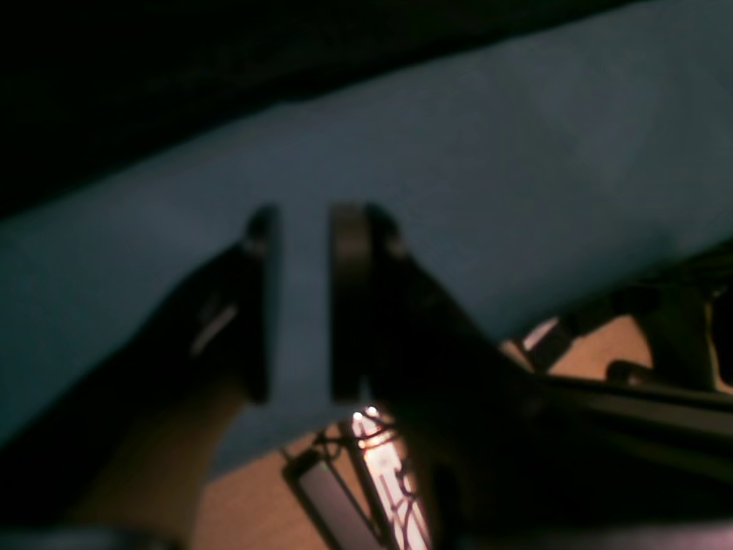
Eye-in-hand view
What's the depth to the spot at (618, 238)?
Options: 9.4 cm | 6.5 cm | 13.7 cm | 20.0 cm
20.0 cm
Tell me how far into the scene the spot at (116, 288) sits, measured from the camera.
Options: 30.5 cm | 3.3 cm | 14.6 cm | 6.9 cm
14.6 cm
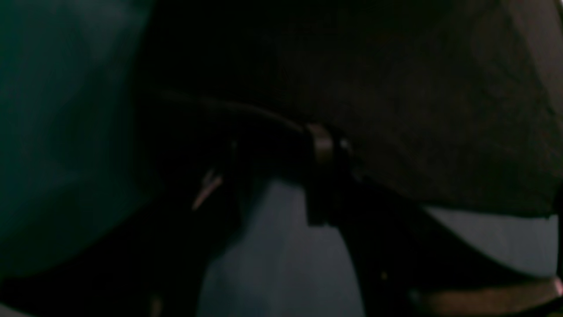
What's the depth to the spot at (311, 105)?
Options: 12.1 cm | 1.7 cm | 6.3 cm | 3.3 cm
12.1 cm
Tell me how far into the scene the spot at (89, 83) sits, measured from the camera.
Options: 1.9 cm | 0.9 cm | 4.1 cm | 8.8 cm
8.8 cm
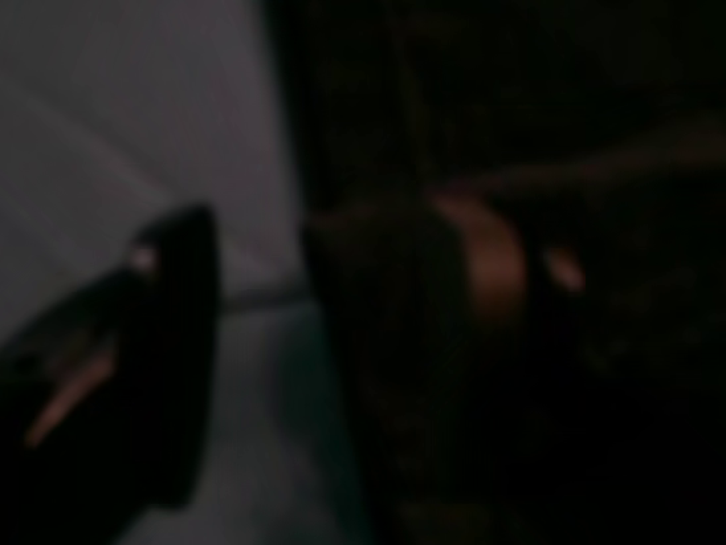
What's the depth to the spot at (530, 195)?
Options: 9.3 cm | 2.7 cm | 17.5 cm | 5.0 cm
17.5 cm
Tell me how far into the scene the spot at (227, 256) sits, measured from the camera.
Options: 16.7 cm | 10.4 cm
16.7 cm
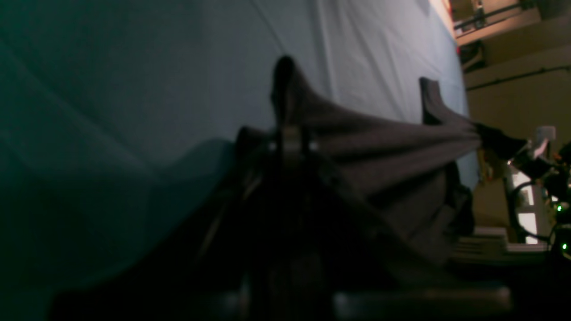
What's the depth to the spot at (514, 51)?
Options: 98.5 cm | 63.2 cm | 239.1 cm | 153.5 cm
239.1 cm
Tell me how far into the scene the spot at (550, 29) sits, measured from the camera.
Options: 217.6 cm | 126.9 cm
217.6 cm
